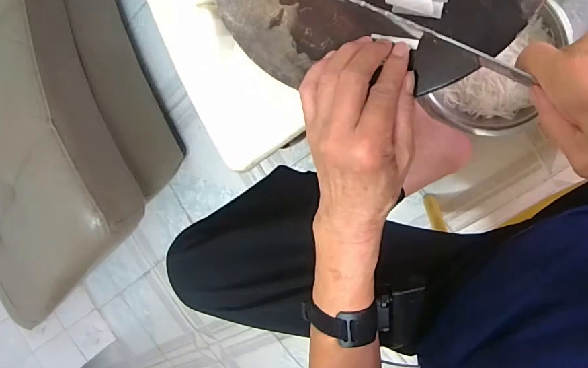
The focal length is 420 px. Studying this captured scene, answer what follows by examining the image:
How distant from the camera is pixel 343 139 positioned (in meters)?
0.27

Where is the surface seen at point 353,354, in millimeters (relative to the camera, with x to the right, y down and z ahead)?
(42, 148, 337)

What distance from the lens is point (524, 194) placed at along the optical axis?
28.94 inches

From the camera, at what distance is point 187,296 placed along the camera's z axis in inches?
18.17

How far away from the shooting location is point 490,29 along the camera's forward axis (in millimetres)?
253

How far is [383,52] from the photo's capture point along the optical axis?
277mm

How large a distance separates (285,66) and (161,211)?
982 millimetres

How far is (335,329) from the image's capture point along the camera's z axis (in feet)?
1.09

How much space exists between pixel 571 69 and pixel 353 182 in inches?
6.54

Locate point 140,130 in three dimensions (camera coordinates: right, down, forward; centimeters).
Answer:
(-38.6, -11.4, 96.5)

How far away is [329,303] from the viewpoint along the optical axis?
33.2 cm

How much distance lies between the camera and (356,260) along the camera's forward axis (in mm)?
317

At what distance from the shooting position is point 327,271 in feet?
1.08

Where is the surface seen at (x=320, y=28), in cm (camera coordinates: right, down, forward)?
(1.7, -12.2, 31.5)
